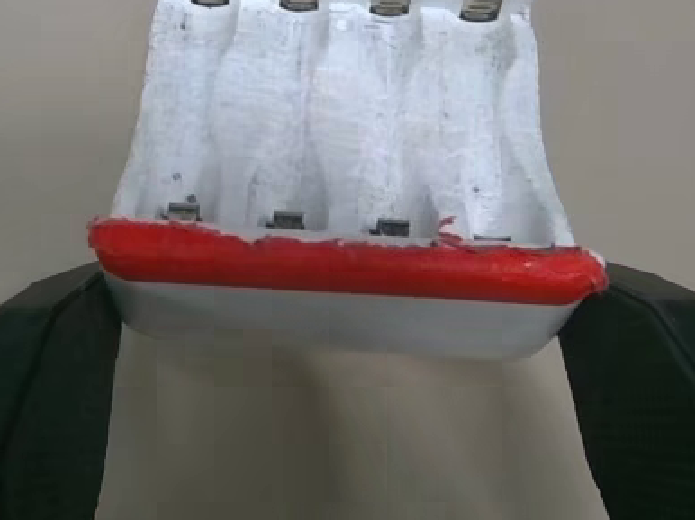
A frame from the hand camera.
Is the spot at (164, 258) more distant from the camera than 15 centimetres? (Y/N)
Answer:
N
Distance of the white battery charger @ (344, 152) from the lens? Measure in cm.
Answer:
10.1 centimetres
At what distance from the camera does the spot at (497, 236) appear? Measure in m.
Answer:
0.094 metres
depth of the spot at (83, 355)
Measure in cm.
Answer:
7.8 centimetres
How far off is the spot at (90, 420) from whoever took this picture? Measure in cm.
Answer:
7.9 centimetres
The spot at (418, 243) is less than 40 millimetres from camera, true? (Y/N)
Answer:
N
